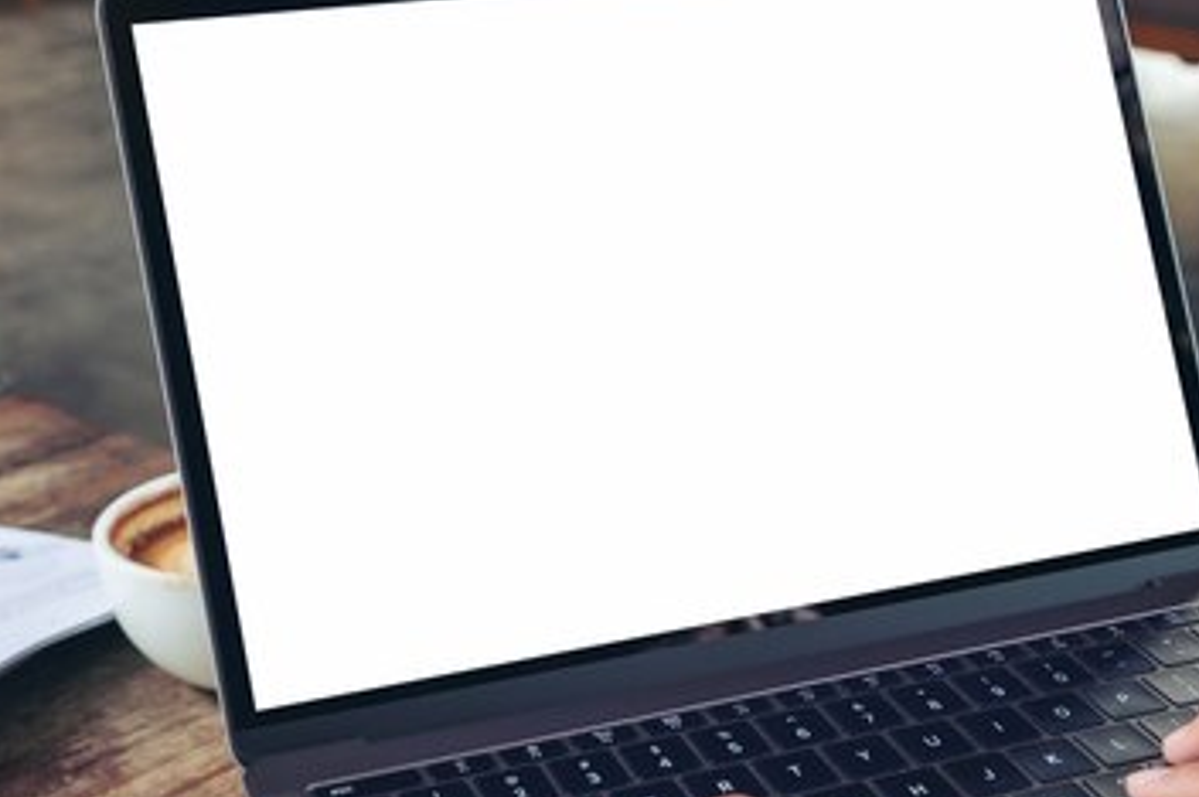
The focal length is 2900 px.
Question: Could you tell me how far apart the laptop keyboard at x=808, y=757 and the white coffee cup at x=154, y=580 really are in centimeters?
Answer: 20.6 cm

